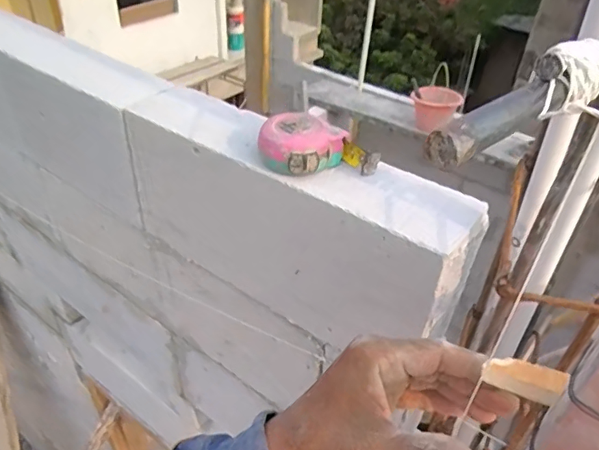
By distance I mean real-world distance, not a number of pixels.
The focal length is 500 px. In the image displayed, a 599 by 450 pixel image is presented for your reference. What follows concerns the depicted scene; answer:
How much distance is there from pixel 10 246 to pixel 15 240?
0.061 meters

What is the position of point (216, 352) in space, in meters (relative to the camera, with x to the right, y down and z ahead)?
(-0.133, 0.204, 0.800)

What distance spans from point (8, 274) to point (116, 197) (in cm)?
76.8

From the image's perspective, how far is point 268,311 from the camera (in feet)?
2.097

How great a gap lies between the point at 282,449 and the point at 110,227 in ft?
1.996

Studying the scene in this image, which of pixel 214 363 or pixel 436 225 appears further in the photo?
pixel 214 363

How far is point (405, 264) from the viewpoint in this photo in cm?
45.4

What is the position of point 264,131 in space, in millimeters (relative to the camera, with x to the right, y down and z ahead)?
(-36, -96, 514)

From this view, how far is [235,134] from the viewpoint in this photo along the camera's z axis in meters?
0.575

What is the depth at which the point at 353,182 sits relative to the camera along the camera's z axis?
1.657 feet

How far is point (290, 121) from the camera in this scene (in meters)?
0.515

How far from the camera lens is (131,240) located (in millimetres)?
783

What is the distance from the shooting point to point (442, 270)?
1.425ft

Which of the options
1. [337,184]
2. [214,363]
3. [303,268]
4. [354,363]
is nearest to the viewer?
[354,363]

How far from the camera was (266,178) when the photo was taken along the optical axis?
520 millimetres

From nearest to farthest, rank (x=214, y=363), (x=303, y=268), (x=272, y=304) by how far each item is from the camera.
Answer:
(x=303, y=268)
(x=272, y=304)
(x=214, y=363)

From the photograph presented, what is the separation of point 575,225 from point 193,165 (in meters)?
0.400

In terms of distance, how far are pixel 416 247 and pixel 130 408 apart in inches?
51.05

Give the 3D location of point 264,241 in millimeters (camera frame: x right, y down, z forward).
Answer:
(-41, 20, 598)

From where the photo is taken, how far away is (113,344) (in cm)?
121.6

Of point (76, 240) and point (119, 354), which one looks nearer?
point (76, 240)

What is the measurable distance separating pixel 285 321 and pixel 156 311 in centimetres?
33.9

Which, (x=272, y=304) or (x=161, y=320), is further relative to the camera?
(x=161, y=320)
